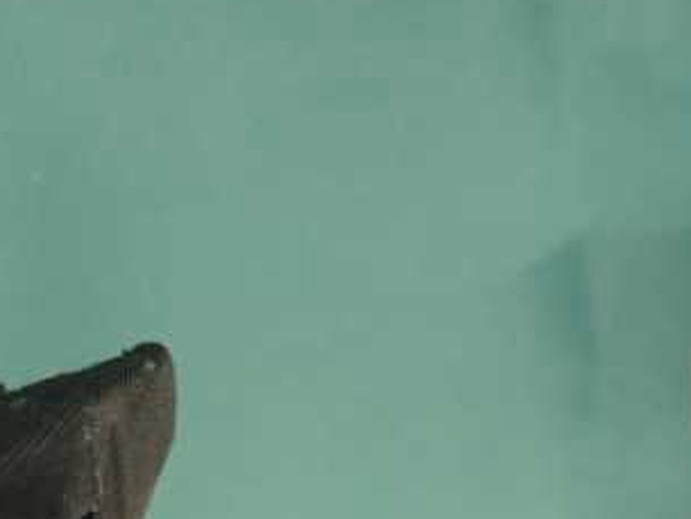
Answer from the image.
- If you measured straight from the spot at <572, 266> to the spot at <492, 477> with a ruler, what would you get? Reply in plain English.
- Roughly 6.7 cm in a straight line.
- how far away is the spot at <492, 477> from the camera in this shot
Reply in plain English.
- I'd say 41.0 cm.
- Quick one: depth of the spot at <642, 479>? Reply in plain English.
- I'd say 41.2 cm.
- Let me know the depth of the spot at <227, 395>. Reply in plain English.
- That's 39.9 cm.
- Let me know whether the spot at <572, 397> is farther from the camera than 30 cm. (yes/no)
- Yes
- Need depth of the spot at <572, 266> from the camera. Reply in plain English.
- The spot at <572, 266> sits about 38.8 cm away.
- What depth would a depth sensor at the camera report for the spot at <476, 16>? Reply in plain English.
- Somewhere near 36.5 cm.
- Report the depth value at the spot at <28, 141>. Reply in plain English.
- About 37.3 cm.
